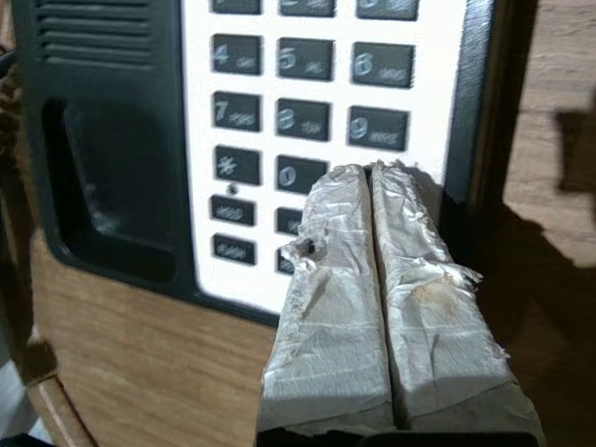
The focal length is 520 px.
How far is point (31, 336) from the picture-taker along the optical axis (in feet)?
0.865

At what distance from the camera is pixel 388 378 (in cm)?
7.3

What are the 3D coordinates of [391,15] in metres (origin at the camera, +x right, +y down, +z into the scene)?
(0.022, -0.048, 0.118)

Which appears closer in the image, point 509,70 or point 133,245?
point 509,70

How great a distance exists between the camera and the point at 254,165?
14.7 centimetres

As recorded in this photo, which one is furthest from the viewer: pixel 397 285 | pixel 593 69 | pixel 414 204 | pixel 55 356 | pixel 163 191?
pixel 55 356

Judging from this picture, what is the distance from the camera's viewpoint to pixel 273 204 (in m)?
0.149

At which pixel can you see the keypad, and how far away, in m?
(303, 83), 0.133 m

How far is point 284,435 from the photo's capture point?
0.220ft

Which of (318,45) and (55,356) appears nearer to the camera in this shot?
(318,45)

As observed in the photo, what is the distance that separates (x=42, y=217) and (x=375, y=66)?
0.139 m

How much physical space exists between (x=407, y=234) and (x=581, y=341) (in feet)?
0.305

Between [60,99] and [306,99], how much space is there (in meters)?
0.089

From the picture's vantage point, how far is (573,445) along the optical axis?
16.3 centimetres

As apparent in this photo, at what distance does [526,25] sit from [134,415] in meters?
0.228

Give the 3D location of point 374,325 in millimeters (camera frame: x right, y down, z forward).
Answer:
(12, 16, 80)

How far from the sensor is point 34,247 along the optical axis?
25.4 cm

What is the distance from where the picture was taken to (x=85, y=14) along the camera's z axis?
0.514 ft
